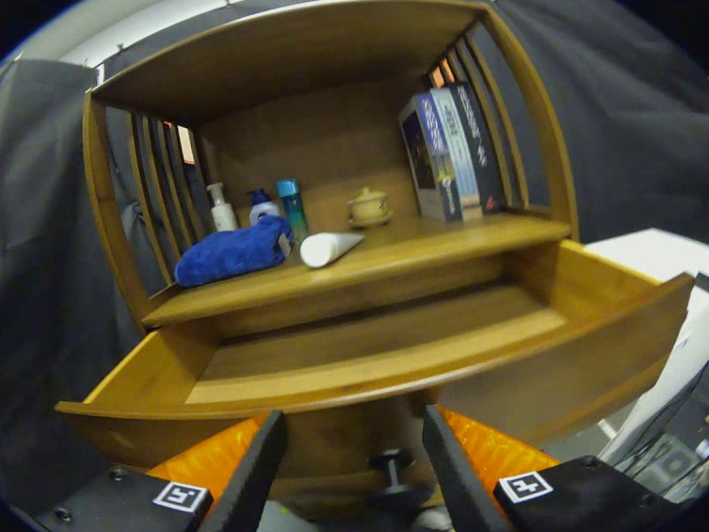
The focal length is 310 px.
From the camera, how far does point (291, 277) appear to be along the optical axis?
37.3 centimetres

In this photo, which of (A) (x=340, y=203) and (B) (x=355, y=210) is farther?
(A) (x=340, y=203)

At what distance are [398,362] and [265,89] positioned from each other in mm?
636

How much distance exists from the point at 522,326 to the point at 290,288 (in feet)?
0.95

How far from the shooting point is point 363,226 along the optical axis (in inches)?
23.26

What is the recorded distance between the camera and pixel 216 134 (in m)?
0.60

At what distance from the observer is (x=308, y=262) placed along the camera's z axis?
14.28 inches

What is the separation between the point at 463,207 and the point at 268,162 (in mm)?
427

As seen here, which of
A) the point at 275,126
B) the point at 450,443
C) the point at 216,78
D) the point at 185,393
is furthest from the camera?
the point at 275,126

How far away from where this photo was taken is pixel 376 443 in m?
0.14

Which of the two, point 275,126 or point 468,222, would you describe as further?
point 275,126

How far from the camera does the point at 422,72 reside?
1.858ft

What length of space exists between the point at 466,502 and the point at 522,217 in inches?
17.19

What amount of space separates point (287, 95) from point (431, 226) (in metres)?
0.47

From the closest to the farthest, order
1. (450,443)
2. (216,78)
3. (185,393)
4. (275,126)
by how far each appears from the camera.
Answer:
(450,443) → (185,393) → (216,78) → (275,126)

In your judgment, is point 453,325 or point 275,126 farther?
point 275,126

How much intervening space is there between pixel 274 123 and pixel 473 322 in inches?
23.83

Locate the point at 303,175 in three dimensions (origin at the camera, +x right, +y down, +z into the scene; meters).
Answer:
(-0.110, -0.229, 0.646)

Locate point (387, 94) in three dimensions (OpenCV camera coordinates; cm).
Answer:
(7.5, -44.6, 59.2)

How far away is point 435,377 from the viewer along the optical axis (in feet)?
0.46

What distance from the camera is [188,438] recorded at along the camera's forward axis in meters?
0.14

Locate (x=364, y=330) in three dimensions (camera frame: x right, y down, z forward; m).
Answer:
(0.015, 0.106, 0.436)

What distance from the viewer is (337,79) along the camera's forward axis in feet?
1.84
